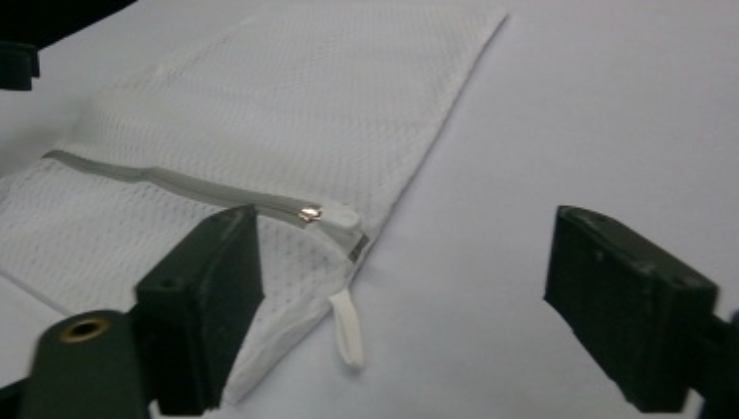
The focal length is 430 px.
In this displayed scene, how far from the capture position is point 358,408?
0.158 m

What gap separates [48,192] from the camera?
301mm

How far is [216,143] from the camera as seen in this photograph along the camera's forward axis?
1.024 ft

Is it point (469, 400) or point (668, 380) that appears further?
point (469, 400)

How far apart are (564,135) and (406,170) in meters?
0.094

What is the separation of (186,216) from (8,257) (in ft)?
0.375

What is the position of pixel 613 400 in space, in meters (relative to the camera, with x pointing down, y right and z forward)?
(0.065, 0.084, 0.142)

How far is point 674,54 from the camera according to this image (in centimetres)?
28.5

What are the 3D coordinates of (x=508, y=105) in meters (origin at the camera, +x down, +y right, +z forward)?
(-0.068, 0.092, 0.281)

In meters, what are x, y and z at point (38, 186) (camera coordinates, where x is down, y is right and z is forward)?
(-0.016, -0.235, 0.309)

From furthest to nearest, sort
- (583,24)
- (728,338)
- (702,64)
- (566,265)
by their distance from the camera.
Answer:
1. (583,24)
2. (702,64)
3. (566,265)
4. (728,338)

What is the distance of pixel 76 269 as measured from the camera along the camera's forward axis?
0.243 metres

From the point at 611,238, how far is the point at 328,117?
249 millimetres

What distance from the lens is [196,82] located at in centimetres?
39.8

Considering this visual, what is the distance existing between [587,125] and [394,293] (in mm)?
157

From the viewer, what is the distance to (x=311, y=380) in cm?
17.0

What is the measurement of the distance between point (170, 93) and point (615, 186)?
0.359 m

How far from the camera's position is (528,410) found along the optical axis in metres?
0.146

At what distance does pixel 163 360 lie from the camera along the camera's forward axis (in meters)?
0.071

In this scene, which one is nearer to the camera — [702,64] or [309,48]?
[702,64]

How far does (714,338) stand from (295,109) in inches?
11.73

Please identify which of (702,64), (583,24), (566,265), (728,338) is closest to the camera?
(728,338)

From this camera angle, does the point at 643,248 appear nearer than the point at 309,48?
Yes
